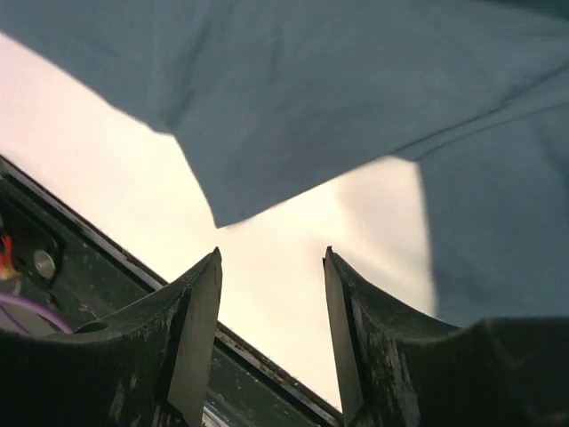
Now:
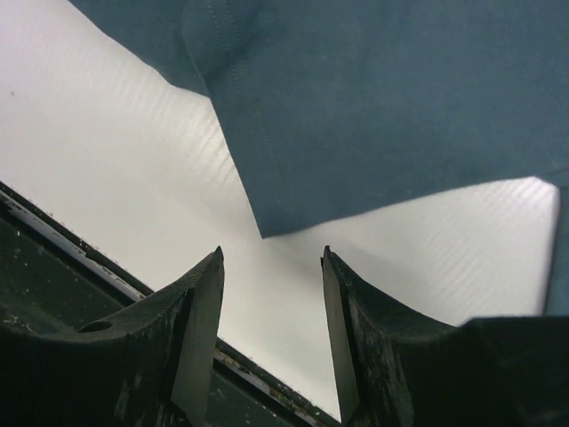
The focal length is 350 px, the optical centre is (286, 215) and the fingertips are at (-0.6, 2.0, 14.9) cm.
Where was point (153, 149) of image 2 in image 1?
[149, 176]
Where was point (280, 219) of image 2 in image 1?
[229, 213]
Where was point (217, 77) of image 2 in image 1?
[175, 122]
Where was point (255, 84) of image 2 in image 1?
[198, 122]
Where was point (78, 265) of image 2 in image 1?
[121, 266]
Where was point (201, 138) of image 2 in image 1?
[174, 163]
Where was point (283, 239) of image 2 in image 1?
[231, 228]
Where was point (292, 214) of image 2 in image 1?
[237, 209]
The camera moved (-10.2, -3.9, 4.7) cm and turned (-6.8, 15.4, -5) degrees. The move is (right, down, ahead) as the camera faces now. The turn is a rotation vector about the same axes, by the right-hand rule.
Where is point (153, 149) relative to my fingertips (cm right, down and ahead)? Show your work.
Same point in image 1: (149, 176)
Lens distortion: small
Without the rotation = (149, 176) rotated by (6.8, -15.4, 5) degrees = (26, 104)
Shift in x = 26 - 153 = -127 px
Pixels from centre = 26 - 286 = -260 px
Depth = (focal length * move right - pixels from centre * move ahead) / shift = (350 * (-10.2) - (-260) * 4.7) / (-127) = (-3570 - (-1222)) / (-127) = -2348 / (-127) = 18.5 cm
Right of the camera = (x - centre x) * depth / focal length = (153 - 286) * 18.5 / 350 = -7.0 cm
Down from the camera = (y - centre y) * depth / focal length = (149 - 215) * 18.5 / 350 = -3.5 cm
Offset = (right, down, depth) - fingertips = (-7.0, -3.5, 18.5) - (-0.6, 2.0, 14.9) = (-6.4, -5.5, 3.6) cm
Between the fingers? no
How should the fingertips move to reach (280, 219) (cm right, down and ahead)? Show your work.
Same point in image 1: (229, 213)
Lens distortion: small
Without the rotation = (229, 213) rotated by (6.8, -15.4, 5) degrees = (127, 159)
Shift in x = 127 - 280 = -153 px
Pixels from centre = 127 - 286 = -159 px
Depth = (focal length * move right - pixels from centre * move ahead) / shift = (350 * (-10.2) - (-159) * 4.7) / (-153) = (-3570 - (-747.3)) / (-153) = -2822.7 / (-153) = 18.4 cm
Right of the camera = (x - centre x) * depth / focal length = (280 - 286) * 18.4 / 350 = -0.3 cm
Down from the camera = (y - centre y) * depth / focal length = (219 - 215) * 18.4 / 350 = 0.2 cm
Offset = (right, down, depth) - fingertips = (-0.3, 0.2, 18.4) - (-0.6, 2.0, 14.9) = (0.3, -1.8, 3.5) cm
Between the fingers? no
